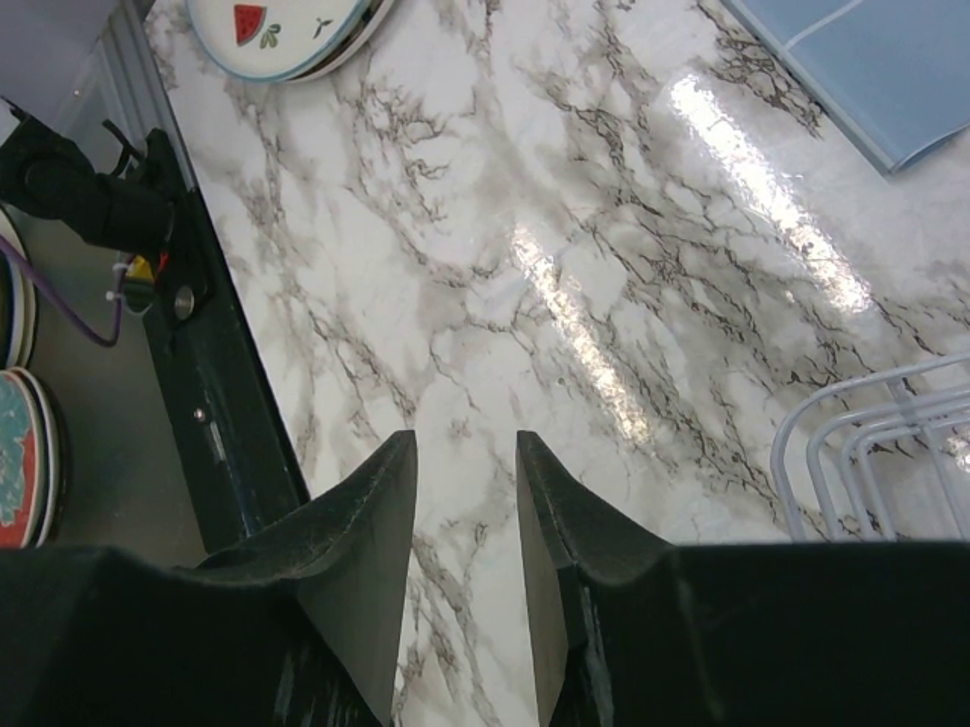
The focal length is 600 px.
the plate near <261, 41> lateral displacement relative to the gripper: left 0.167 m
the plate near <261, 41> approach-axis distance ahead of gripper: 0.407 m
